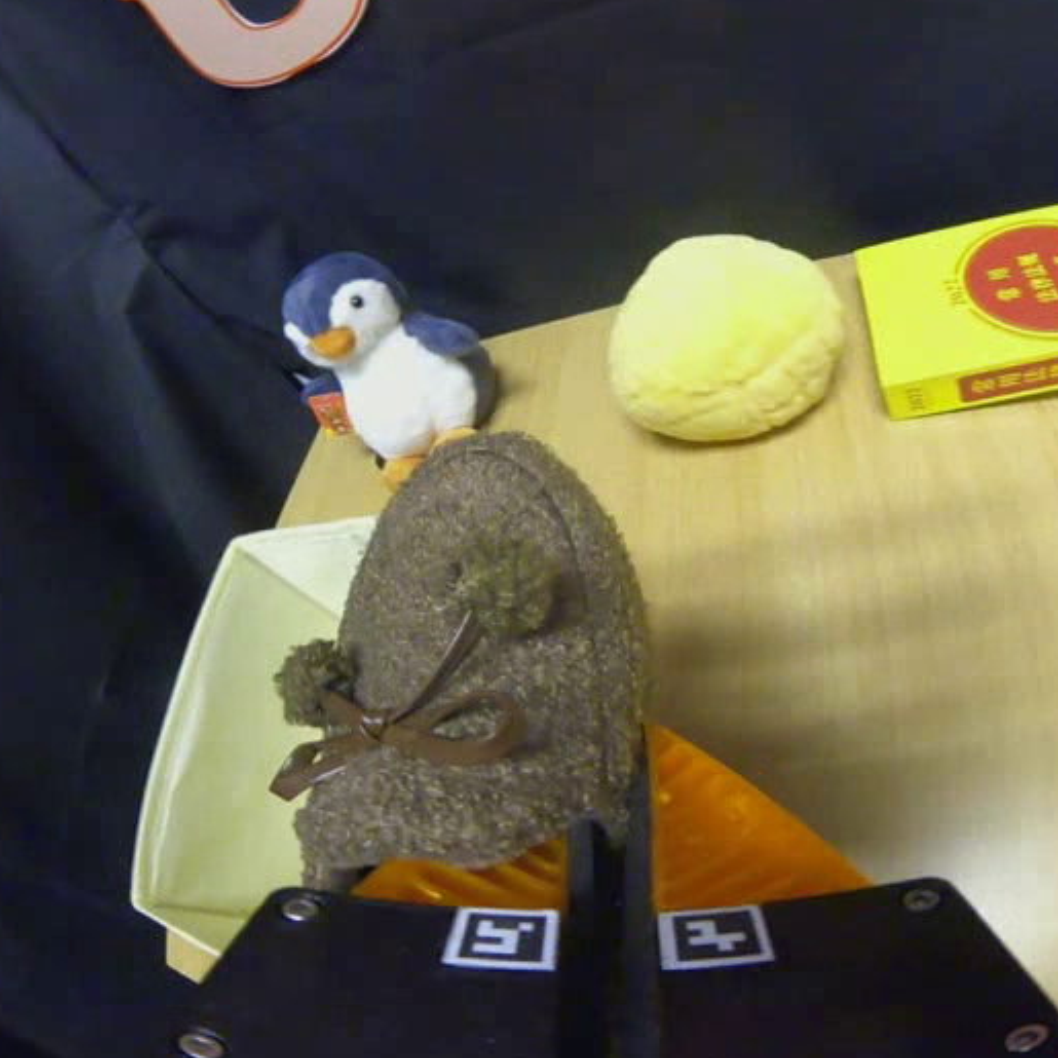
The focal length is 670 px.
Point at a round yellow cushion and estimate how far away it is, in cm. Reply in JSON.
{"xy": [726, 337], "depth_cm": 41.9}
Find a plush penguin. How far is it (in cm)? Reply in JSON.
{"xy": [385, 358], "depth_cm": 53.7}
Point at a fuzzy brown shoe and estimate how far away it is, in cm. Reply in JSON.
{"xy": [481, 654], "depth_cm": 13.1}
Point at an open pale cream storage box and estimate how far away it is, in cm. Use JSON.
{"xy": [237, 720], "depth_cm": 32.3}
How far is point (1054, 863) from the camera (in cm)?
22.5
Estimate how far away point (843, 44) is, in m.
0.459
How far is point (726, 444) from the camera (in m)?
0.497
